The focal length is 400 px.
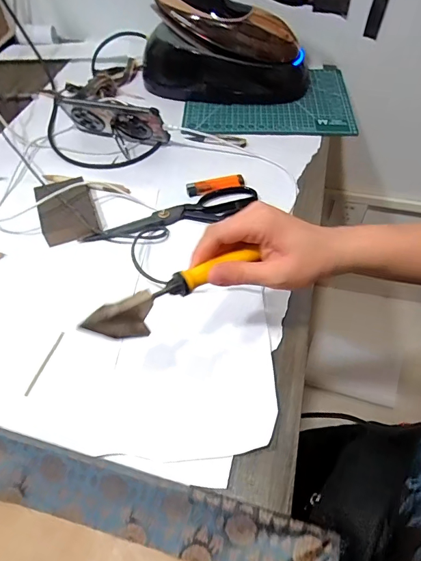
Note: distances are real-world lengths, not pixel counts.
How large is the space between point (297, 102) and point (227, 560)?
685mm

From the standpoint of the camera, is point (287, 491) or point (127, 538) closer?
point (127, 538)

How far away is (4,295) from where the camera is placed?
0.499 m

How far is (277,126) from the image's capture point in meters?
0.670

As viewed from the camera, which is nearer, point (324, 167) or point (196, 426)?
point (196, 426)

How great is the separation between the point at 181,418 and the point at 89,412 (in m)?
0.091

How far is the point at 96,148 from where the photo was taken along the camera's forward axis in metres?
0.643

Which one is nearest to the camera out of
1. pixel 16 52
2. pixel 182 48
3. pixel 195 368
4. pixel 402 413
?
pixel 195 368

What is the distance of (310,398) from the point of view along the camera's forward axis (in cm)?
110.7

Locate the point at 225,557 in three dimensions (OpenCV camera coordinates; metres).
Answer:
(0.012, 0.219, 0.312)

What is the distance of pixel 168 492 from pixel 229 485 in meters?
0.061

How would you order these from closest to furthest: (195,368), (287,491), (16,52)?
(287,491)
(195,368)
(16,52)

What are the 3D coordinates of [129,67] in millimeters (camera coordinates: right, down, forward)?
(-155, -409, 762)

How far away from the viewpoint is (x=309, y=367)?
1.115 meters

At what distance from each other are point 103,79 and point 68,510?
68.4 centimetres

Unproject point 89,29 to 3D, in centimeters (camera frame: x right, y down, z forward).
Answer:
(-26.8, -55.9, 88.3)

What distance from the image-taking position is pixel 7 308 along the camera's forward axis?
0.491m

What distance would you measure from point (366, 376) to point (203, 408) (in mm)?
877

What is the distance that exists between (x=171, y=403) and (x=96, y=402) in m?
0.075

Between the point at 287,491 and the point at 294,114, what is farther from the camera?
the point at 294,114

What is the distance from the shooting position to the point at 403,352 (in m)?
1.132

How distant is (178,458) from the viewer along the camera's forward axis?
365 millimetres

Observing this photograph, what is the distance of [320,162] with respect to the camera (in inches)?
24.59
